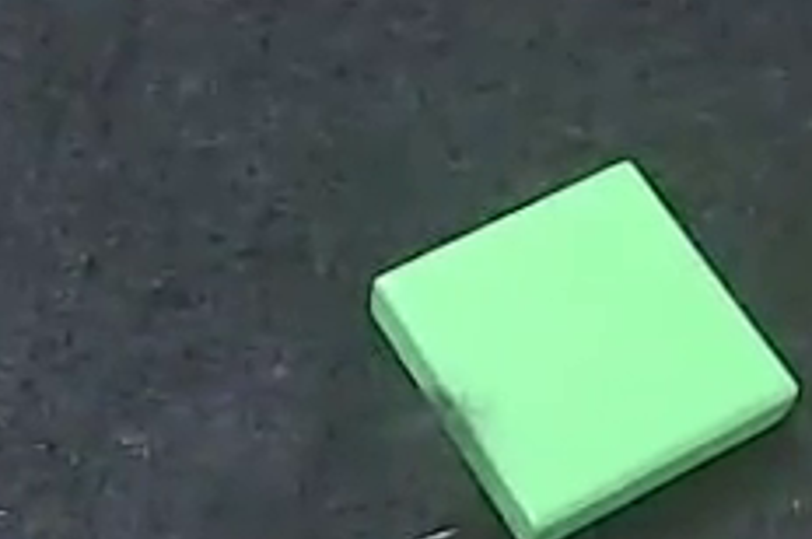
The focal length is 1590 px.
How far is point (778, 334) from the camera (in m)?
0.18
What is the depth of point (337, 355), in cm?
18.4
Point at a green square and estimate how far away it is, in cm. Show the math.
Pixel: (586, 348)
Edges: (443, 424), (716, 273)
Apparent size = sqrt((716 - 443)^2 + (424 - 273)^2) = 312 px
Real size: about 3.5 cm
Depth = focal length * real size / apparent size = 1590 * 3.5 / 312 = 17.8 cm
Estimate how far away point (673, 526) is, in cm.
17.4
